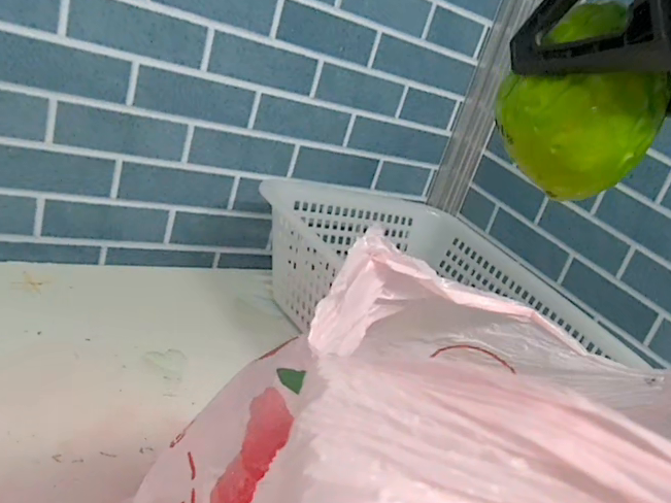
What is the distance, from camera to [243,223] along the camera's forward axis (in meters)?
0.774

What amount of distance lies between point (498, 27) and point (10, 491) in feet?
2.318

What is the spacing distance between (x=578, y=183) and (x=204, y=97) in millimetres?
473

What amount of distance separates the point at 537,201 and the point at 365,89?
239 mm

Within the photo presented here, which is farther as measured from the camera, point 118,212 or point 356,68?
point 356,68

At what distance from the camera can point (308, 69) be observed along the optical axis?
2.437 ft

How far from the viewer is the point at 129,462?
1.443 ft

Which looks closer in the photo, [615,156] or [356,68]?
[615,156]

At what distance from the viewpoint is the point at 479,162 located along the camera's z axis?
90.7cm

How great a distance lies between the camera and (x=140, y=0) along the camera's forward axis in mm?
625

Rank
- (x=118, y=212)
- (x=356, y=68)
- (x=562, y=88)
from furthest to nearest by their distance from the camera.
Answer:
(x=356, y=68) > (x=118, y=212) > (x=562, y=88)

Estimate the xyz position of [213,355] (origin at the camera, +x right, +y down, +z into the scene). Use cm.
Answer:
(-10.0, 8.4, 57.9)

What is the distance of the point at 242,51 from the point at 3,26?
20.1 cm

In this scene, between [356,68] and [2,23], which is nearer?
[2,23]

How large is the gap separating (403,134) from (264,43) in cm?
21.9

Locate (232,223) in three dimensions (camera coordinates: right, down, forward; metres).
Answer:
(-0.108, -0.022, 0.765)

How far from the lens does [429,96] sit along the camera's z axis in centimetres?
85.4

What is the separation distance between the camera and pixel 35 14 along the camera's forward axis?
0.585 meters

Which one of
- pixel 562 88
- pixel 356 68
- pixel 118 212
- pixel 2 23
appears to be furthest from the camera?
pixel 356 68

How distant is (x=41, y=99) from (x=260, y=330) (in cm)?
24.9

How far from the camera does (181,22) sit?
0.651m

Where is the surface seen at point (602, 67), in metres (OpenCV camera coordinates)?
(0.101, -0.062, 0.267)

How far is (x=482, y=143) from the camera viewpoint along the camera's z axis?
2.939ft
